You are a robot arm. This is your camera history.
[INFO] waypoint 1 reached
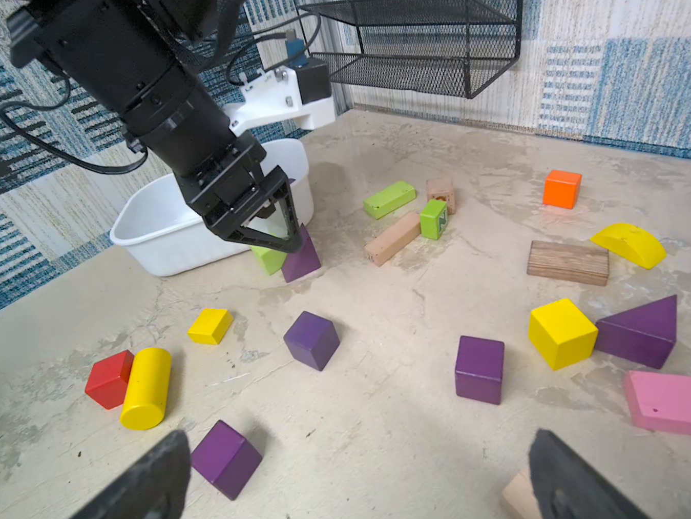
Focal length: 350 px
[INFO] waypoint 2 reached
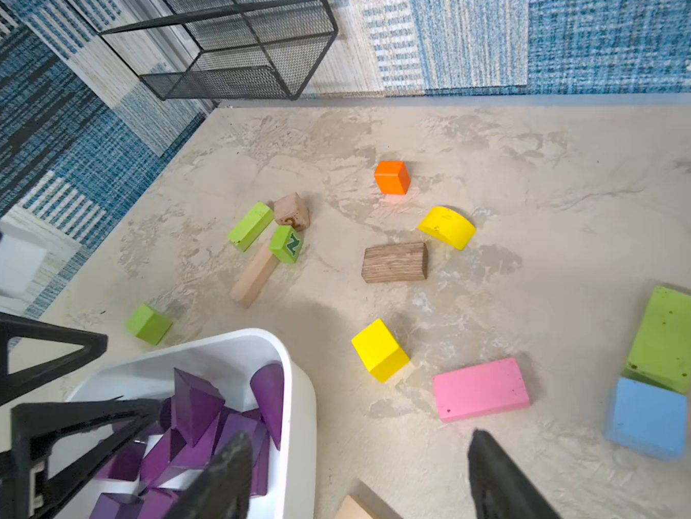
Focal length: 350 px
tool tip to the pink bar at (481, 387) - 0.17 m
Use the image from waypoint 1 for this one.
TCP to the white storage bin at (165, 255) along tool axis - 0.30 m
